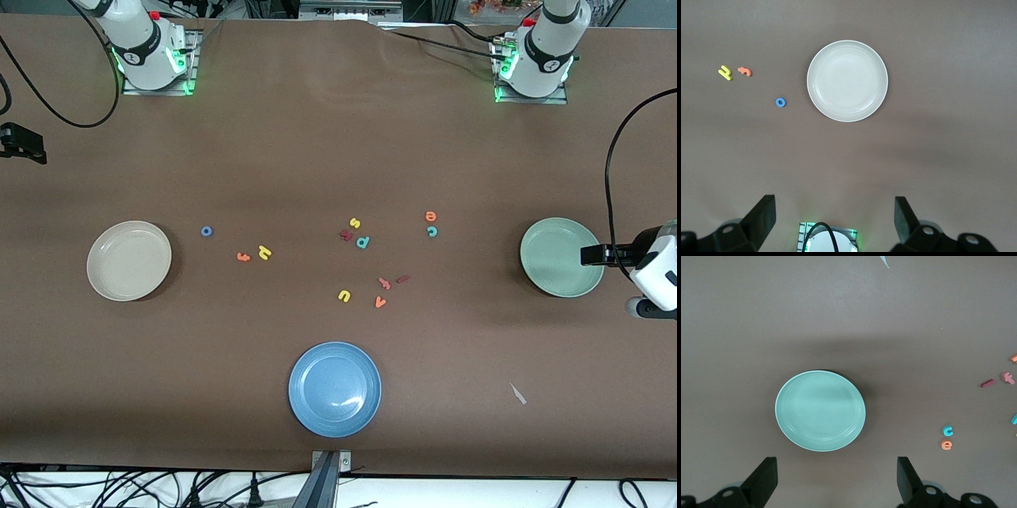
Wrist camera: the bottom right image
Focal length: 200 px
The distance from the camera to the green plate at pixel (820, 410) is 0.468 meters.
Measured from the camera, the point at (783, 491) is 0.554 meters away.
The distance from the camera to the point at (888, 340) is 0.421 meters.
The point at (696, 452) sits 0.509 meters from the camera.
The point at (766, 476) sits 0.130 meters from the camera.
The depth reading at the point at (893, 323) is 0.410 meters.
